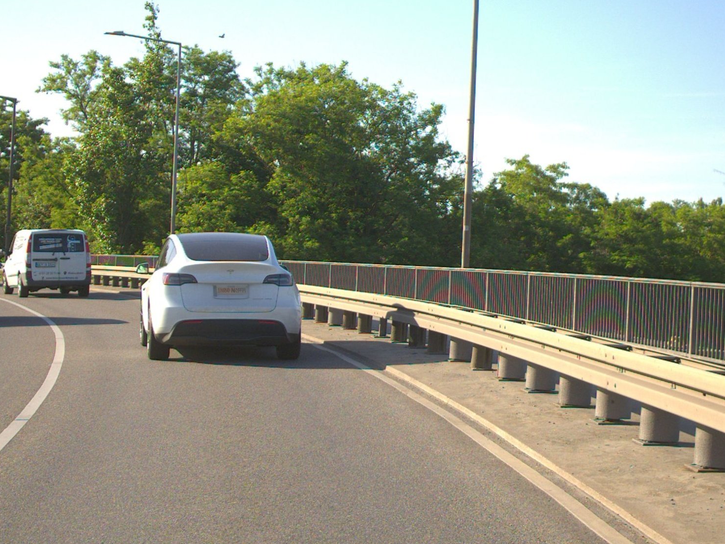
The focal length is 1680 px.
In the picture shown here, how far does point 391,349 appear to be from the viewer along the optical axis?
72.5 ft

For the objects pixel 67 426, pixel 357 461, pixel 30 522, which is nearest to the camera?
pixel 30 522

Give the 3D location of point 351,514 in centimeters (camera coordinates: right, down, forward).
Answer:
(-6, 134, 934)

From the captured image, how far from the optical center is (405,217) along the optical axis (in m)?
62.5

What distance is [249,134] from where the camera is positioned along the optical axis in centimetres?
6059

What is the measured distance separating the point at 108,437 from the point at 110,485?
248 centimetres

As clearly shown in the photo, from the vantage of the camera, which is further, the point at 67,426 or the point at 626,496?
the point at 67,426

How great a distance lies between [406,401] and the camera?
51.5 feet

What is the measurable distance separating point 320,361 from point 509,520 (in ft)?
37.7

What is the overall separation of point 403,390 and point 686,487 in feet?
22.9

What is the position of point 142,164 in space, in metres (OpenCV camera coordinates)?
(-8.57, -4.15, 65.75)

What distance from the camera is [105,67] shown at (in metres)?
70.4

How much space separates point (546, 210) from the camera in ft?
222

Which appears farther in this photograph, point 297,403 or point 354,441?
point 297,403

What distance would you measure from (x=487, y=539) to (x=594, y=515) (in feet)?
2.96

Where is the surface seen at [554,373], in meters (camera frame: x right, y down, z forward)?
(1.78, 0.93, 15.57)

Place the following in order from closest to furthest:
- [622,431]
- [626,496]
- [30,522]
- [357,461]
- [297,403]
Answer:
[30,522] < [626,496] < [357,461] < [622,431] < [297,403]

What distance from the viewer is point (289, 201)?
62858 millimetres

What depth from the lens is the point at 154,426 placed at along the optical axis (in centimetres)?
1365

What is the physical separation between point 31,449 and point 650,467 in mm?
4474

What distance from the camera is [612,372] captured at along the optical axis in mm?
12320

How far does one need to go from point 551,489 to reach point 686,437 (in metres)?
1.70
